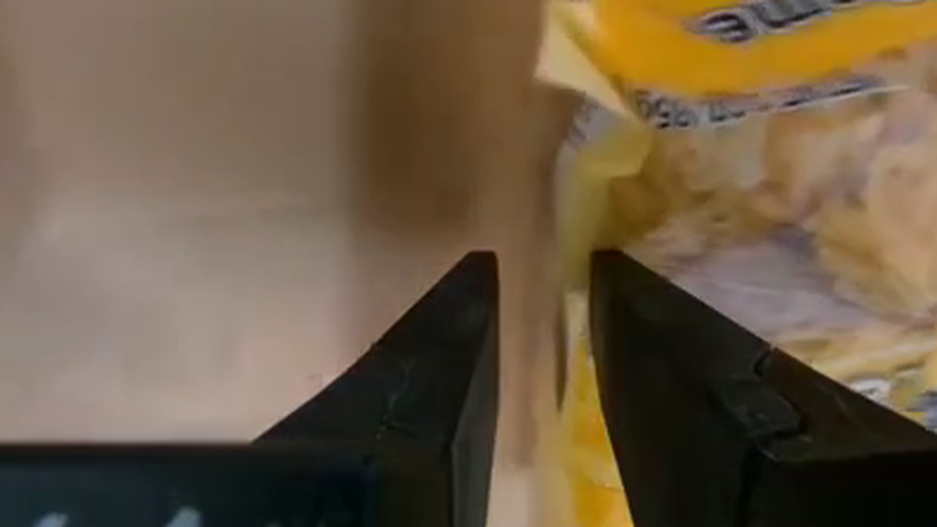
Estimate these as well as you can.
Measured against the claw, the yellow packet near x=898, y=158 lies right.
